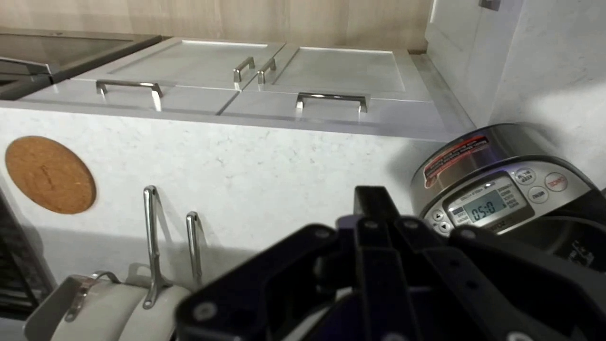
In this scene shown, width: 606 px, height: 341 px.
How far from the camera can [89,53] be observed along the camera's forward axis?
1055 mm

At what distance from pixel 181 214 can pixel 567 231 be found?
644 millimetres

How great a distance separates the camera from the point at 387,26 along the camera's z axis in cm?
128.3

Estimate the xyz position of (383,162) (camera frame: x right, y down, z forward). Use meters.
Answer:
(0.136, -0.014, 0.593)

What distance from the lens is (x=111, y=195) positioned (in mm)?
716

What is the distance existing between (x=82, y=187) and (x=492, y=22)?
0.82 meters

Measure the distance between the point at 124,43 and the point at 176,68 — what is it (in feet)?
1.19

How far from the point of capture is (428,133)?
0.58 m

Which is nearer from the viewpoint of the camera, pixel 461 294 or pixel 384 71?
pixel 461 294

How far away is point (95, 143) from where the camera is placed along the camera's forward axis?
65.6 cm

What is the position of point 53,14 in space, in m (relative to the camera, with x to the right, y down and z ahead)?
(-1.011, -0.634, 1.427)

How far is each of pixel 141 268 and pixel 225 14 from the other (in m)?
0.98

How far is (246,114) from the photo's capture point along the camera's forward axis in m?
0.67

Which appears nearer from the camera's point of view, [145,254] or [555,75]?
[555,75]

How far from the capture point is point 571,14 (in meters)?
0.45

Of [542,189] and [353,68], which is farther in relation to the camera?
[353,68]

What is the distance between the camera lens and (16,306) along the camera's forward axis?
960 mm

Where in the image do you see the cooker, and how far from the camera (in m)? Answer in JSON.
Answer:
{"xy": [515, 140], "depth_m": 0.447}
